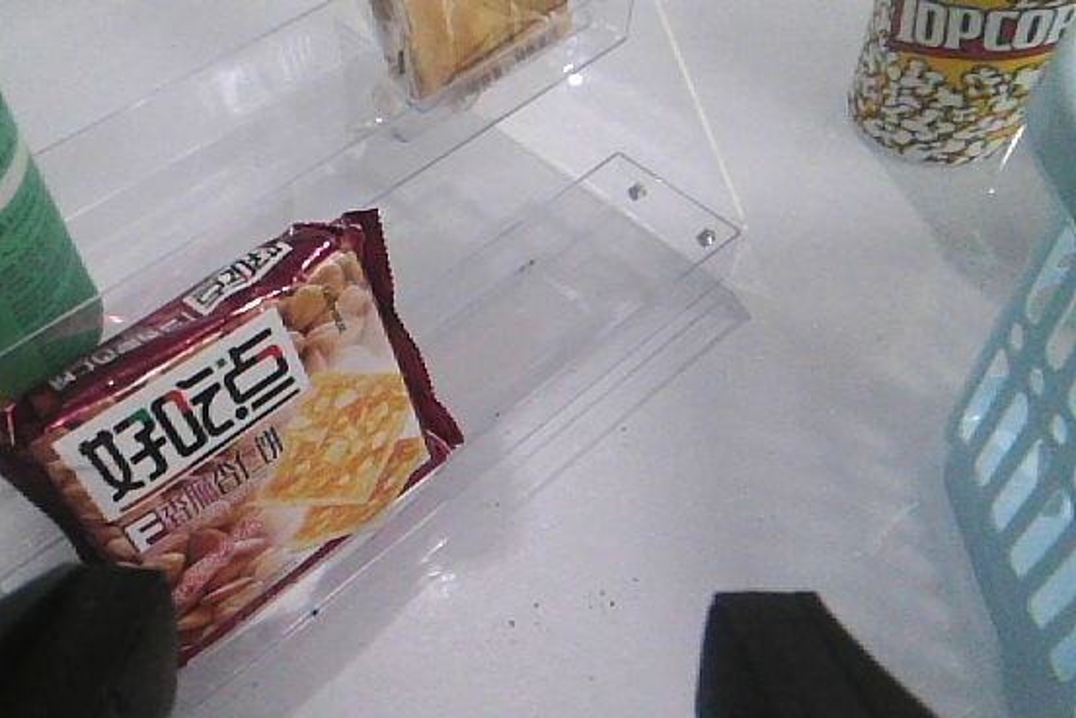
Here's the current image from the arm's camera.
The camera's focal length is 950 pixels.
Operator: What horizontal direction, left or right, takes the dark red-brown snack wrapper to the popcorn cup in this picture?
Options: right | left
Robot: right
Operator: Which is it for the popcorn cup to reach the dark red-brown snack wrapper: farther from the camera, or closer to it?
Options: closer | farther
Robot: closer
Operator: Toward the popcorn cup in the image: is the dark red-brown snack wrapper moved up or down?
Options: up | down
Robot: up
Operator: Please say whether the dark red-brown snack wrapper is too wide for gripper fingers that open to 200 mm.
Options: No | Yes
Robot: No
